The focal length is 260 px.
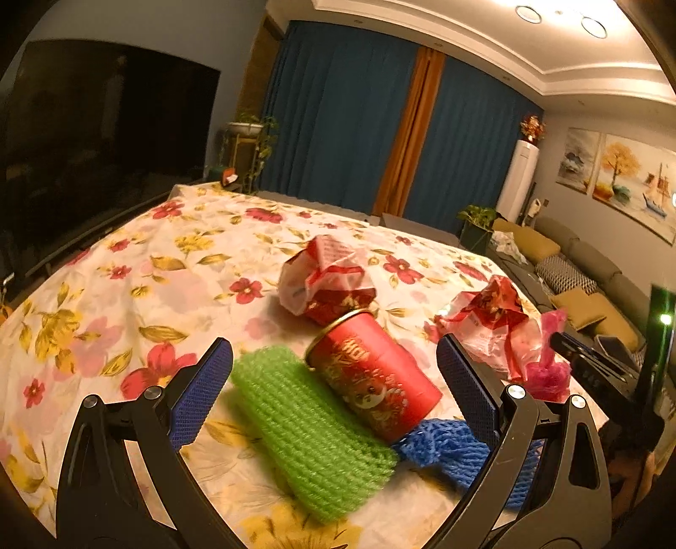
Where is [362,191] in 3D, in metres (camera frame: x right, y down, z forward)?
(0.351, -0.981, 3.153)

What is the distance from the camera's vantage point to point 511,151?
8.698ft

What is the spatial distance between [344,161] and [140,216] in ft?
9.687

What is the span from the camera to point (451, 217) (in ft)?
10.443

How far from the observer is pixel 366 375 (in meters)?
0.145

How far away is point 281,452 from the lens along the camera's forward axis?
0.116 m

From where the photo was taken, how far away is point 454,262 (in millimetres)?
507

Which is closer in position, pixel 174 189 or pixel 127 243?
pixel 127 243

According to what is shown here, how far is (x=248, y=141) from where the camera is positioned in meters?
1.889

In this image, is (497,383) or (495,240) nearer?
(497,383)

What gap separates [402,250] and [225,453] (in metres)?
0.443

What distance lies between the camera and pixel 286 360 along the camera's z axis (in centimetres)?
16.8

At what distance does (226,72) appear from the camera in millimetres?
1535

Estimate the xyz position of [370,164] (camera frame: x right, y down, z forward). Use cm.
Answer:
(43.8, -129.8, 299.8)

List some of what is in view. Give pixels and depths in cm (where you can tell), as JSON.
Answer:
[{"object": "cup", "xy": [372, 375], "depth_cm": 14.5}, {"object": "blue net", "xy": [448, 452]}, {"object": "green net", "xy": [309, 430]}, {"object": "red wrapper", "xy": [485, 321], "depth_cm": 25.3}]

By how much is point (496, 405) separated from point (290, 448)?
11.1 centimetres

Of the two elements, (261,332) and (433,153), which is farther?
(433,153)

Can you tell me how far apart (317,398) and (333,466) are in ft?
0.155
